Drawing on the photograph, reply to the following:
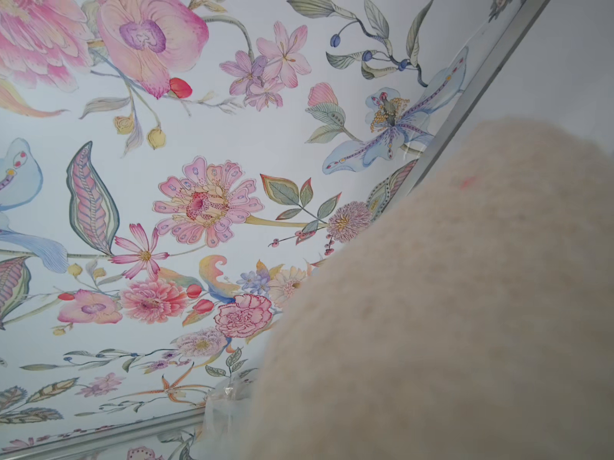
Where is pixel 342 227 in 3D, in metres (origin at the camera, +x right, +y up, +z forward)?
(0.068, 0.005, 0.490)

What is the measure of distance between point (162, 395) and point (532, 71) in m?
0.933

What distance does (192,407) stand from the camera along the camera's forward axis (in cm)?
78.6

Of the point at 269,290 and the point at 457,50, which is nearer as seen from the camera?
the point at 457,50

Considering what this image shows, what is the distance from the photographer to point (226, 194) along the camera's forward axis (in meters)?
0.369

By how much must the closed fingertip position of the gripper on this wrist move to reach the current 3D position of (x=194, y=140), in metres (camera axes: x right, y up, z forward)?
(-0.136, 0.149, 0.209)

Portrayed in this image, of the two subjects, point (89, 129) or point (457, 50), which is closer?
point (89, 129)

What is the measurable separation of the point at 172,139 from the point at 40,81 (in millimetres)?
114

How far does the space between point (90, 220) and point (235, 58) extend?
26.4 centimetres

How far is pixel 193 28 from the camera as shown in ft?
0.784

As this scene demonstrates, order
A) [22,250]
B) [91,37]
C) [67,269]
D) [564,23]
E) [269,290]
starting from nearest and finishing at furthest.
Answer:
1. [91,37]
2. [564,23]
3. [22,250]
4. [67,269]
5. [269,290]

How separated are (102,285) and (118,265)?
4.8cm

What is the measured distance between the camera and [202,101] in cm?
28.2

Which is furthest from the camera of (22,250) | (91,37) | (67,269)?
(67,269)

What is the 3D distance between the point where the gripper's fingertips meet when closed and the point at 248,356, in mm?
682

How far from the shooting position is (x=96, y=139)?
0.896ft

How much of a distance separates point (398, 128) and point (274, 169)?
0.200 m

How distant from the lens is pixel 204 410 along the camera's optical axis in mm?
808

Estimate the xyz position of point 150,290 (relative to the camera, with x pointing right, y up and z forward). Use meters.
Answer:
(-0.267, -0.095, 0.440)

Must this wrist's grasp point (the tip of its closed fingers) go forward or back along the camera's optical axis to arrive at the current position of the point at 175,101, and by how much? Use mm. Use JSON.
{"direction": "forward", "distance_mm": 177}

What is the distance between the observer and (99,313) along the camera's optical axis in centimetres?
43.6

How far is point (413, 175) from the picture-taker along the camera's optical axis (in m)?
0.429

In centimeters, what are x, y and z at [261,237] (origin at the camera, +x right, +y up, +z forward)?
(-7.9, -1.0, 44.5)

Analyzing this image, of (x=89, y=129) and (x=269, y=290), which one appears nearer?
(x=89, y=129)

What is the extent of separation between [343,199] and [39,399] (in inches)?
27.97

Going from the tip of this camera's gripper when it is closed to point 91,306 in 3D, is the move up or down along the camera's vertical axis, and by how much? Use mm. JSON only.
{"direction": "down", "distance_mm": 67}

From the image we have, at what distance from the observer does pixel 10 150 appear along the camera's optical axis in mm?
254
